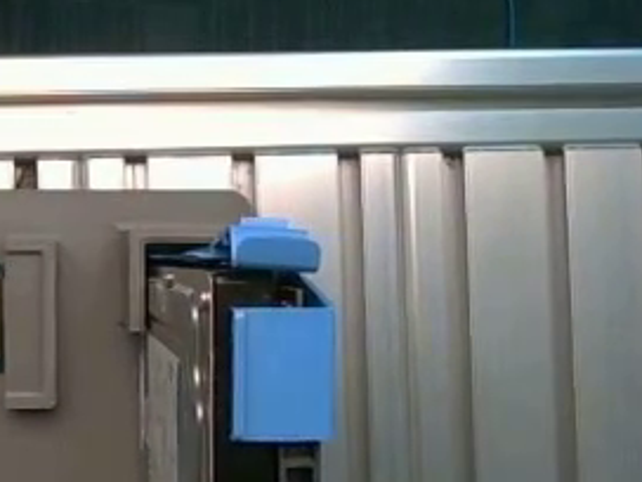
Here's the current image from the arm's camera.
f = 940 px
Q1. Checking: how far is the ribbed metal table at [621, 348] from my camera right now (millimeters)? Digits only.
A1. 381

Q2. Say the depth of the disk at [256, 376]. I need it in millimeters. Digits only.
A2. 183

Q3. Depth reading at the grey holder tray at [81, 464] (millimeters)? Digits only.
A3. 319

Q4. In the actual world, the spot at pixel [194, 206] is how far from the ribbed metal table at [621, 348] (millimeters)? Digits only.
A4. 173

